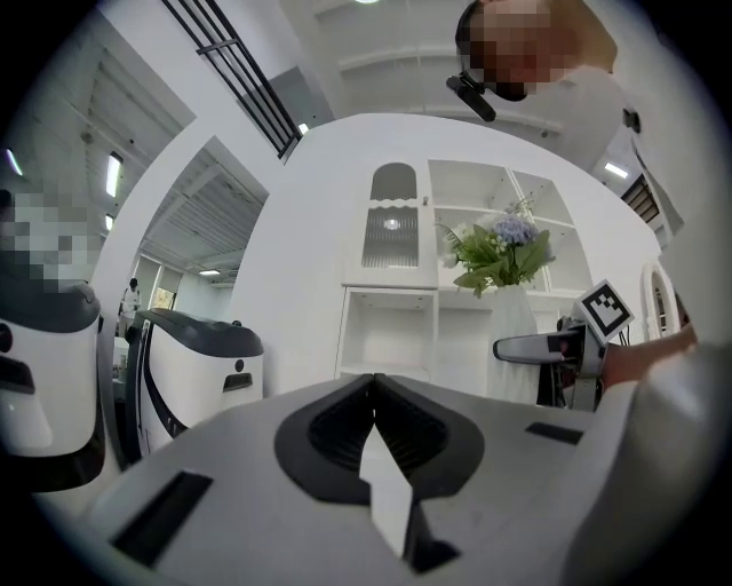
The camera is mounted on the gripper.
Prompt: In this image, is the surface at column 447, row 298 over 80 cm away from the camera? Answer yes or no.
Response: No

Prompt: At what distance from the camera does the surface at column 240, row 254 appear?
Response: Approx. 322.4 cm

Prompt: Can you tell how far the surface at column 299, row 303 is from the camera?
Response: Approx. 92.9 cm

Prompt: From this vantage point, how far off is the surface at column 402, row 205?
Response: Approx. 58.8 cm

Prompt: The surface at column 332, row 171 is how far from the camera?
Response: Approx. 124.8 cm

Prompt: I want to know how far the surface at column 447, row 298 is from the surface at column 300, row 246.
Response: Approx. 93.1 cm

